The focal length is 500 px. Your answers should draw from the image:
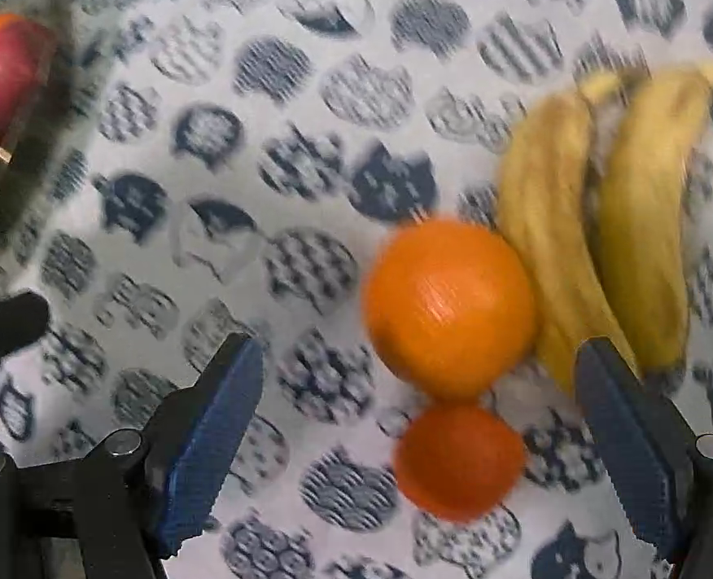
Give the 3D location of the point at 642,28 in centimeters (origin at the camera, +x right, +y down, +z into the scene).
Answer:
(14.1, -12.7, 19.5)

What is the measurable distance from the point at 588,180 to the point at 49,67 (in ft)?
0.92

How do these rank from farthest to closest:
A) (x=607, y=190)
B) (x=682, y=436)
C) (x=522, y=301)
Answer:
(x=607, y=190) > (x=522, y=301) > (x=682, y=436)

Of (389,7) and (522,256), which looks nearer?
(522,256)

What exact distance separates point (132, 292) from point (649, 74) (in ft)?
0.89

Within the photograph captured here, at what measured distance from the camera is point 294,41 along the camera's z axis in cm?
23.3

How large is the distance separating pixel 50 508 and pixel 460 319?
0.412 ft

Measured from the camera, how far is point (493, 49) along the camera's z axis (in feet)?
0.71

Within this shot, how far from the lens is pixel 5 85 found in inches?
8.62

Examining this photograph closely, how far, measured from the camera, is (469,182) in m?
0.22

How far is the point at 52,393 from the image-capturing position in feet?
0.74

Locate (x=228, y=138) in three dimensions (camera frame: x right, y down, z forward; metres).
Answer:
(-0.064, -0.072, 0.234)

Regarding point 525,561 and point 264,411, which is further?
point 264,411

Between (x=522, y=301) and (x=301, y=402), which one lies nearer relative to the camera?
(x=522, y=301)

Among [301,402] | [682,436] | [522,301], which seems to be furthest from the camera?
[301,402]

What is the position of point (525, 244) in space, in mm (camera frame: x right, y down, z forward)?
(63, -16, 179)

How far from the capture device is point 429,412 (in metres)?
0.17

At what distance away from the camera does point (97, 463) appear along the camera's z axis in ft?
0.24

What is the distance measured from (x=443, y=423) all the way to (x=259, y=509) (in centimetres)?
9.7

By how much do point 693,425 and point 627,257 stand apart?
0.08 m

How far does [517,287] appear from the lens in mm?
160

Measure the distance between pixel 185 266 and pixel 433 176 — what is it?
0.12 metres

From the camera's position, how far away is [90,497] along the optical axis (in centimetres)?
6.6
